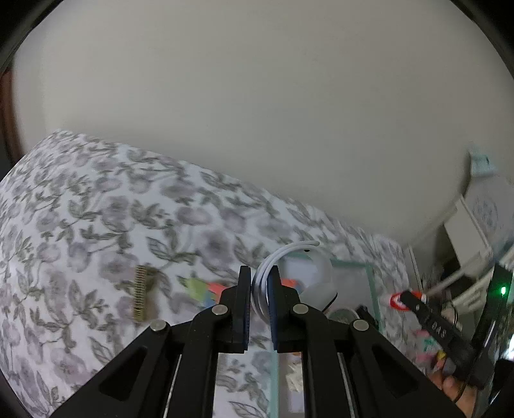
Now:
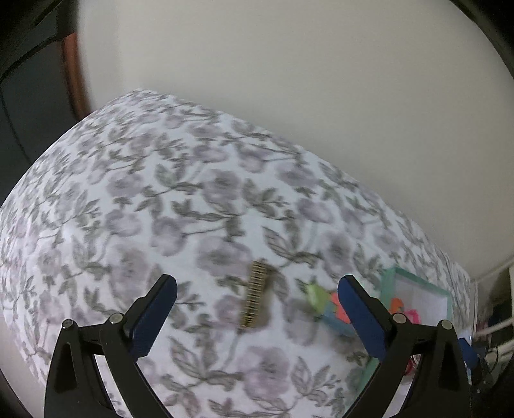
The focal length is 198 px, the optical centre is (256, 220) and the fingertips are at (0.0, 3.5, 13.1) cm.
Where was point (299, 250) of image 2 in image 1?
[178, 252]
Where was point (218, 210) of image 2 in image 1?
[112, 230]
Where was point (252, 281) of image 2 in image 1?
[136, 281]
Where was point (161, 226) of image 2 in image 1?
[73, 249]
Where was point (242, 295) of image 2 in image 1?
[133, 294]
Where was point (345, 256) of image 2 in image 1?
[224, 250]
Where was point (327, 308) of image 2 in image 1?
[206, 297]
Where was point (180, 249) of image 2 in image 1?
[87, 265]
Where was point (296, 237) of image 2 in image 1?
[174, 241]
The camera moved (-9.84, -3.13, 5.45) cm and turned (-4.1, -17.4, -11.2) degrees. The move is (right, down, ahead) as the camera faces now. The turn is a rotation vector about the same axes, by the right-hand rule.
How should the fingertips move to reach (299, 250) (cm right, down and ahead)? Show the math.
In image 1: (178, 252)
Lens distortion: too large to triangulate
Depth by eye ≈ 27.7 cm
Right of the camera ≈ 6.3 cm
Down from the camera ≈ 4.3 cm
Offset = (right, down, depth) - fingertips = (6.3, 4.3, 27.7) - (0.0, 3.5, 13.1) = (6.3, 0.8, 14.6) cm
Between the fingers? no
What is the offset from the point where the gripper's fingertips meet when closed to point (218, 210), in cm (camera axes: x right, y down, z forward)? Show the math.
In image 1: (112, 230)
Lens distortion: too large to triangulate
Depth by eye ≈ 28.6 cm
Right of the camera = (x - centre x) × depth / focal length = (218 - 256) × 28.6 / 198 = -5.5 cm
Down from the camera = (y - centre y) × depth / focal length = (210 - 220) × 28.6 / 198 = -1.4 cm
Offset = (right, down, depth) - fingertips = (-5.5, -1.4, 28.6) - (0.0, 3.5, 13.1) = (-5.5, -4.9, 15.5) cm
Between the fingers? no
